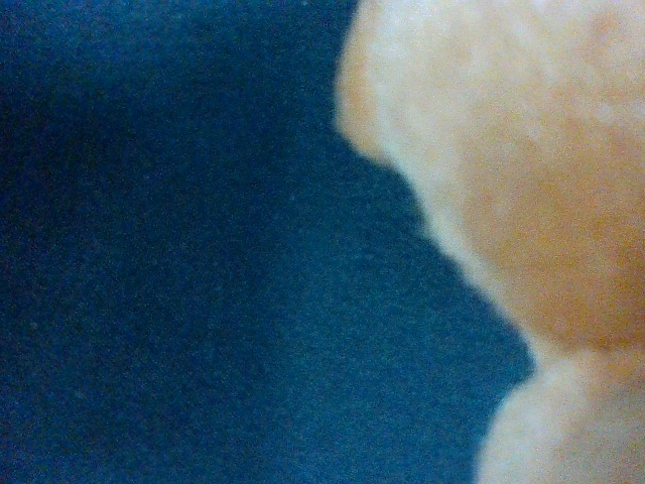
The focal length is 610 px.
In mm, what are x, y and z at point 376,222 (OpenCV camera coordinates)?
(9, -4, 108)

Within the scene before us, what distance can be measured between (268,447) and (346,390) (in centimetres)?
1.7

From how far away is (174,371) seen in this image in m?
0.108

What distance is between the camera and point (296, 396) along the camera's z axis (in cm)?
10.8

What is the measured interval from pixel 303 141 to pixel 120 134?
32 mm

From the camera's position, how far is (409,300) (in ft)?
0.353

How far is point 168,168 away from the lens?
108mm

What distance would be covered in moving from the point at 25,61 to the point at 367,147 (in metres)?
0.062

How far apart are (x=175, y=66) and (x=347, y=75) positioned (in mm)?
30

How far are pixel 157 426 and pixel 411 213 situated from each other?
0.191 ft

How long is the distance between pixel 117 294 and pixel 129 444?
0.026 m

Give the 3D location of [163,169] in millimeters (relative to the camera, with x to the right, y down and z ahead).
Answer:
(-28, -13, 108)

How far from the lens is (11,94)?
0.109 metres

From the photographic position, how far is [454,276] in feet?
0.351

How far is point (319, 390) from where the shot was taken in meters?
0.108

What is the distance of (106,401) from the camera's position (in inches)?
4.28

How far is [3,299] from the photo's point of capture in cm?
10.9

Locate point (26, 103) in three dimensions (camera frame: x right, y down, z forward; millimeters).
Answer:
(-52, -25, 109)
